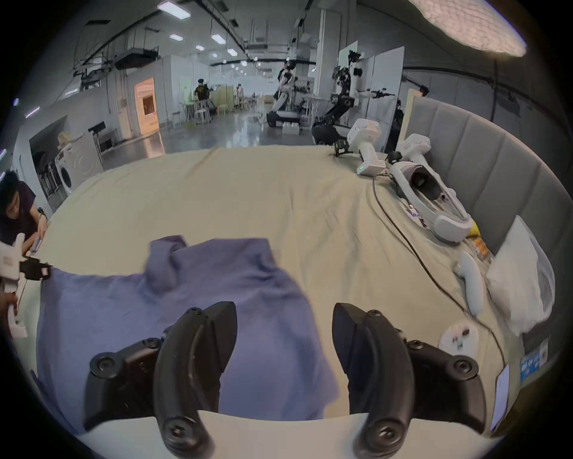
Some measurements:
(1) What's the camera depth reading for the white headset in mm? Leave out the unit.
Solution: 378
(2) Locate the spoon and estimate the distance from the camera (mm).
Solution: Not in view
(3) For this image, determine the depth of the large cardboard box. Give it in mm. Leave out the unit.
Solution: Can't see any large cardboard box
